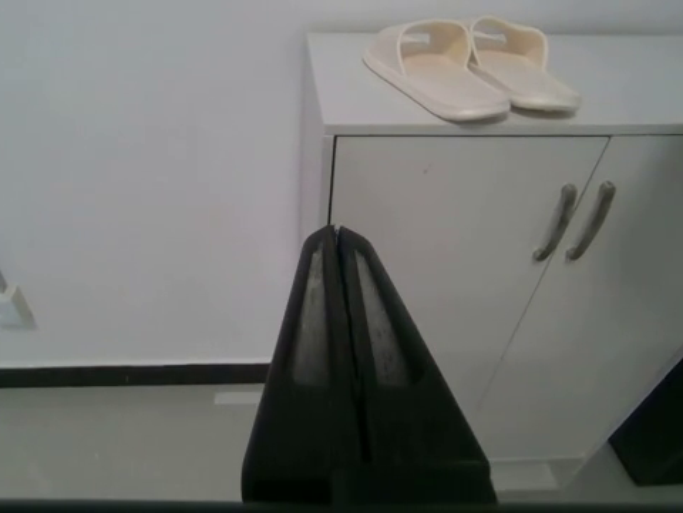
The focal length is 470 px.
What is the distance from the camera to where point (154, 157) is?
744 millimetres

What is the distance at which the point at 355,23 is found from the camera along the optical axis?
0.679 metres

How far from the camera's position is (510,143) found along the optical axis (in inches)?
18.55

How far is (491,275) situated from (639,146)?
0.203 metres

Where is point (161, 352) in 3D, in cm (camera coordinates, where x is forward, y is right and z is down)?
(103.9, -42.5, 22.6)

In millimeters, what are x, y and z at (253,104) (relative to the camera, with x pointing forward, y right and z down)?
(717, -140, -239)

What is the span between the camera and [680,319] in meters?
0.700

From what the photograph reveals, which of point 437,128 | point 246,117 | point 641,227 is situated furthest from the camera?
point 246,117

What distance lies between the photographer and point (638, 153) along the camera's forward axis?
505mm

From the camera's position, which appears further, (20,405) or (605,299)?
(20,405)

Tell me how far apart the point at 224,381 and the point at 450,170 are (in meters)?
0.856

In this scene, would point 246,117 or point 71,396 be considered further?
point 71,396

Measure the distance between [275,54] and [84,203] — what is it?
421mm

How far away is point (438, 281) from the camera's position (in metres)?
0.579

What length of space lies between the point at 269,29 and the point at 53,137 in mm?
385

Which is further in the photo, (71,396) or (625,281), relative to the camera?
(71,396)

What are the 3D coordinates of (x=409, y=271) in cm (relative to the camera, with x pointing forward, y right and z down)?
(56.0, 7.8, 1.8)

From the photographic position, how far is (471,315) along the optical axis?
63.4 cm

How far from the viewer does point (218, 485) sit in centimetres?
96.7

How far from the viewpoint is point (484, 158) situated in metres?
0.477

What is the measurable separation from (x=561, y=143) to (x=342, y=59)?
0.271 metres

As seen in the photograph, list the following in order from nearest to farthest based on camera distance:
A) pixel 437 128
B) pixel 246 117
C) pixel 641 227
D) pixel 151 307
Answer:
pixel 437 128
pixel 641 227
pixel 246 117
pixel 151 307

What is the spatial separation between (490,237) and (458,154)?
0.403 ft
